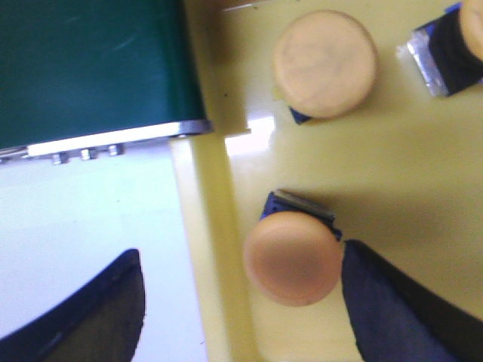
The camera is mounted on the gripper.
**How far to go forward till I'm level with the yellow tray located at (392, 182)? (in mm) Reply in plain English.**
Estimated 96mm.

**Determine the left-right offset of the yellow tray located at (392, 182) from the fingertips. (in mm) Reply in plain English.**
Roughly 82mm right.

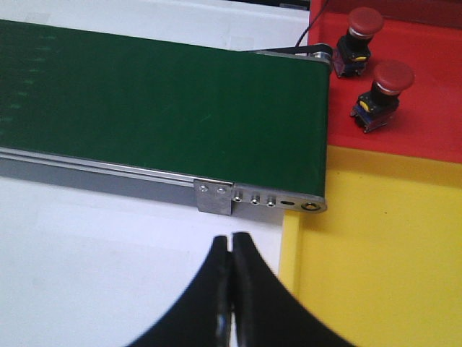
**How far to go forward till I'm level with the yellow tray located at (382, 253)? (in mm) Reply in plain English.**
Estimated 193mm.

**Determine the left-right offset of the yellow tray located at (382, 253) from the fingertips. (in mm) Reply in plain English.**
Roughly 142mm right.

